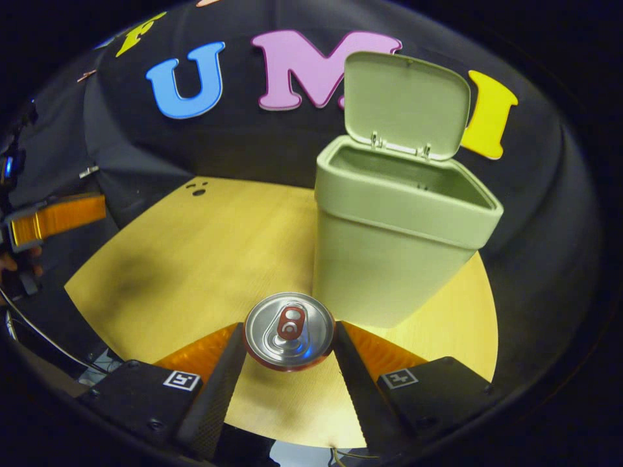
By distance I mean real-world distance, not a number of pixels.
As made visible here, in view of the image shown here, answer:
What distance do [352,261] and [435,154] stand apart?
24.8 centimetres

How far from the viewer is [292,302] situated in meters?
0.139

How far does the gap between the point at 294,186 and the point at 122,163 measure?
2.649ft

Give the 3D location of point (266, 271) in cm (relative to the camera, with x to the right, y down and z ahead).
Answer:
(-9.7, 9.4, 43.8)

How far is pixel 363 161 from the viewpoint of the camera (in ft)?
1.084

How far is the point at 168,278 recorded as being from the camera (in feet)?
1.298

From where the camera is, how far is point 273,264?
0.452 meters

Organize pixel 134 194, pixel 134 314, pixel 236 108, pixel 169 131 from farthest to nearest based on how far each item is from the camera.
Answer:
pixel 134 194
pixel 169 131
pixel 236 108
pixel 134 314

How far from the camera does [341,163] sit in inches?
12.58

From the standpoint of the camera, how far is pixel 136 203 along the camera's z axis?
0.745 metres

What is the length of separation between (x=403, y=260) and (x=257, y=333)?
165 mm

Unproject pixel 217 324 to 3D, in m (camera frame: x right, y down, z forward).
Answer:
(-0.172, 0.194, 0.324)

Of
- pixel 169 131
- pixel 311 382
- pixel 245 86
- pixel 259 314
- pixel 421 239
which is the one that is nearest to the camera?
pixel 259 314

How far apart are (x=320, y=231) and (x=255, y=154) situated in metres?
0.523

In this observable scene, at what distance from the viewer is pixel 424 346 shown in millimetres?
296

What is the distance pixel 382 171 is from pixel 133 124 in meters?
0.933

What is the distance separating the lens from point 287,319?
127mm

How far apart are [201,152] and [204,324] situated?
664 mm

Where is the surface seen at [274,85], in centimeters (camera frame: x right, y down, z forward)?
(-7.5, -42.5, 38.9)

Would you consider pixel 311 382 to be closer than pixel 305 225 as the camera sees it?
Yes

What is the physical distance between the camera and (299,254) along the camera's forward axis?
1.581 feet

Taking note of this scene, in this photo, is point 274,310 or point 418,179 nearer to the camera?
point 274,310

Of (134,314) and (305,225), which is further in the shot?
(305,225)
